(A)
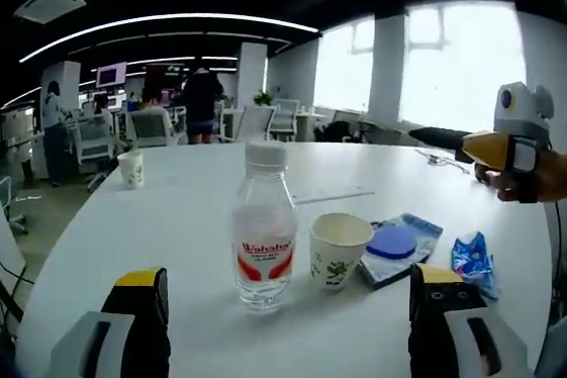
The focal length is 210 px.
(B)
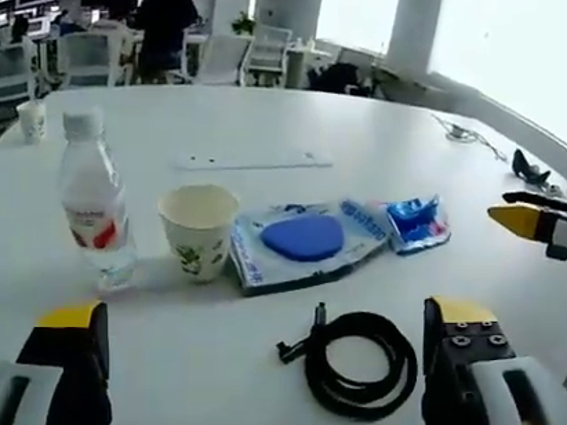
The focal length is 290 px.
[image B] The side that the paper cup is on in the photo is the left.
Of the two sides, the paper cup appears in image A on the left.
